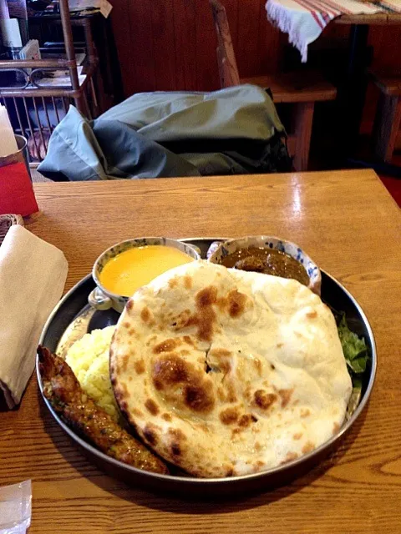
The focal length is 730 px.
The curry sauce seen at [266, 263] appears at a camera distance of seventy-four centimetres.
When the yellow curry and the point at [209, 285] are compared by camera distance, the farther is the yellow curry.
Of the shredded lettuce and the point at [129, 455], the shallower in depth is the point at [129, 455].
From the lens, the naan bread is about sixty-one centimetres away.
